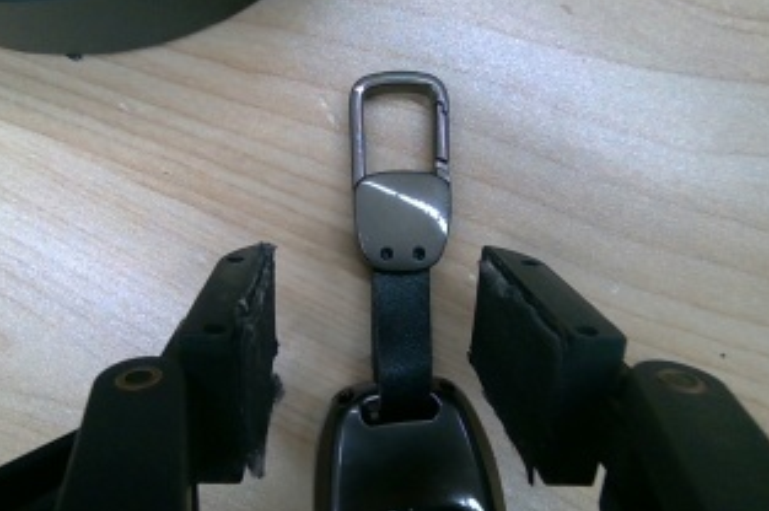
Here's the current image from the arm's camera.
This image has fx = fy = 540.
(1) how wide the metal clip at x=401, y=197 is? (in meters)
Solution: 0.022 m
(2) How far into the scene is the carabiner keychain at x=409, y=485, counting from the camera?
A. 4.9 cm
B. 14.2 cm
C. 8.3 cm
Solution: C
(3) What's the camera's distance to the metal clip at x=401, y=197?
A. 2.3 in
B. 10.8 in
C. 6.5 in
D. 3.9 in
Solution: D
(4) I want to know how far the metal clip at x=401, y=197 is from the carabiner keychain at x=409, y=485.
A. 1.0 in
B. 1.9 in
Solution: B
